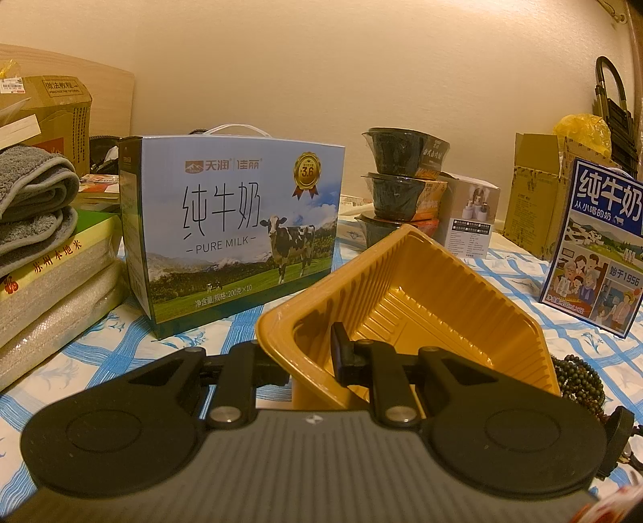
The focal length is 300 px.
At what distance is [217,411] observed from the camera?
0.198ft

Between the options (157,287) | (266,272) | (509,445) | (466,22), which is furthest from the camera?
(466,22)

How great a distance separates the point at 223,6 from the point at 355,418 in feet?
4.714

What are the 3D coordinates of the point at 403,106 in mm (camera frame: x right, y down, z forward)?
(371, -603, 1079)

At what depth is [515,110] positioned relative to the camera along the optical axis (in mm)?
1036

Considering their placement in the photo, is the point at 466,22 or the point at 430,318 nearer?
the point at 430,318

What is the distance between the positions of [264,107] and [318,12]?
0.481 m

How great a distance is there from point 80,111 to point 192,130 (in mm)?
610

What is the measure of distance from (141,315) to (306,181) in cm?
25.7

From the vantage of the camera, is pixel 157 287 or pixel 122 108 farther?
pixel 122 108

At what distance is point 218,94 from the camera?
1.063 metres

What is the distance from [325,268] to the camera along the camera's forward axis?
1.444 ft

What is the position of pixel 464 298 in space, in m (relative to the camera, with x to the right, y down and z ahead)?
(0.167, 0.048, 0.298)

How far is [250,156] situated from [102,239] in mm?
197

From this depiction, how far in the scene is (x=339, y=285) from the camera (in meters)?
0.163

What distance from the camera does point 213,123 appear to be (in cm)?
110.9

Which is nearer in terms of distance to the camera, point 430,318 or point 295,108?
point 430,318

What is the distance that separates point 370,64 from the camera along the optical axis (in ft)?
3.340

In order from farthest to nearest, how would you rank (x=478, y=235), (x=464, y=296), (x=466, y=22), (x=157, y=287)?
(x=466, y=22), (x=478, y=235), (x=464, y=296), (x=157, y=287)

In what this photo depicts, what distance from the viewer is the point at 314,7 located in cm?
92.4

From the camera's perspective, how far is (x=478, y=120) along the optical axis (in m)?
1.076

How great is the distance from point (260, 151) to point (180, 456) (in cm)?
29.5

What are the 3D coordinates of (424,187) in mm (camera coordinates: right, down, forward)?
(212, -127, 530)
